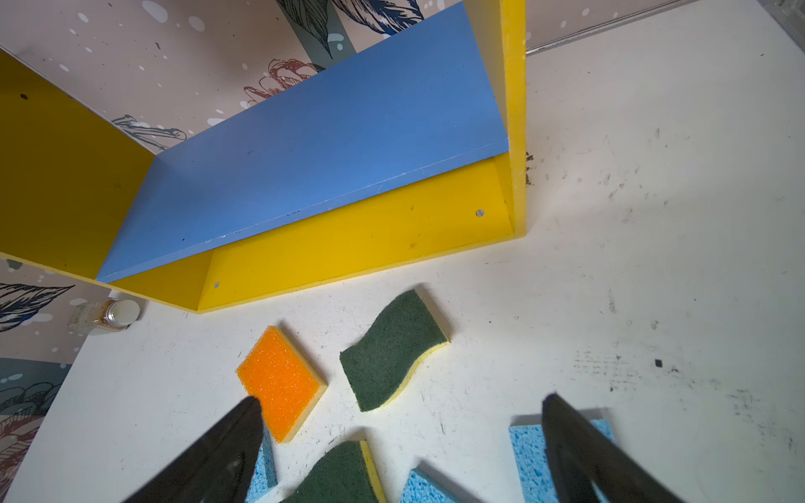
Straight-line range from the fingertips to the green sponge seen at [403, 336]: 20.5 centimetres.
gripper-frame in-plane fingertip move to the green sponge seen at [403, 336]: Right 0.5 centimetres, down 12.4 centimetres.
